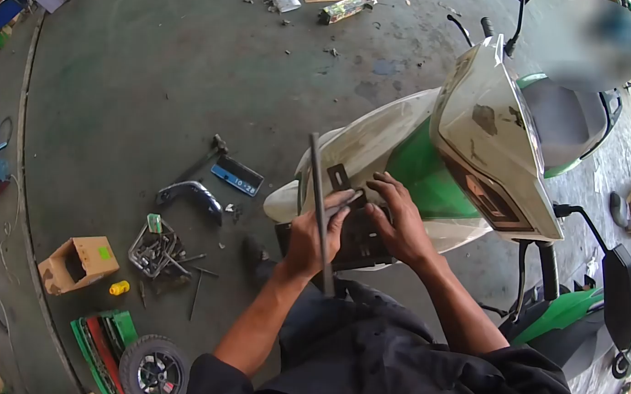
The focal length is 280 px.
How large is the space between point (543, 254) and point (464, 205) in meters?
0.213

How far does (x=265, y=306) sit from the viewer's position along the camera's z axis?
0.400 meters

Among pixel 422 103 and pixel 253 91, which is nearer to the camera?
pixel 422 103

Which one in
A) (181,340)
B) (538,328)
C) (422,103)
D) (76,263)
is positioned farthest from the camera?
(181,340)

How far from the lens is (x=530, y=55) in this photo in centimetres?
187.4

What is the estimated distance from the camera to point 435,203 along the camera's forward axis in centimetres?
56.0

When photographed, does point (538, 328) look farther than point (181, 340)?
No

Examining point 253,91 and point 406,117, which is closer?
point 406,117

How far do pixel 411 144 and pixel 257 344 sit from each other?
48.2cm

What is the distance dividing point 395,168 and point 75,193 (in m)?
1.810

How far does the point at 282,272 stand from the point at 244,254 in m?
1.017

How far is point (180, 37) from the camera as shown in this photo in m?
1.427

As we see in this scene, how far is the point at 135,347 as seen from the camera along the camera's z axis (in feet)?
3.176

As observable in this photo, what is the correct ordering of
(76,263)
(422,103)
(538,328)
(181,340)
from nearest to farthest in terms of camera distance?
(422,103)
(538,328)
(76,263)
(181,340)

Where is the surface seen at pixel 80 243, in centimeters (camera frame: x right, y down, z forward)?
(-116.8, 23.5, 102.4)

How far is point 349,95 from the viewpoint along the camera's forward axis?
1.501 m

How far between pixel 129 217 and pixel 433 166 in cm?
150.2

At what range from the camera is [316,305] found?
64.8 cm

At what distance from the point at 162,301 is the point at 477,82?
5.320ft

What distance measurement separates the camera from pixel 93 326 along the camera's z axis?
3.423ft

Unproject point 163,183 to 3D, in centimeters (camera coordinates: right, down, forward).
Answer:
(-81.5, -7.1, 135.2)

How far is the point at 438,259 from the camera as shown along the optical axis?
0.386m

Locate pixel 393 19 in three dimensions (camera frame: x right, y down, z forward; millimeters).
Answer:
(559, -1217, 1604)
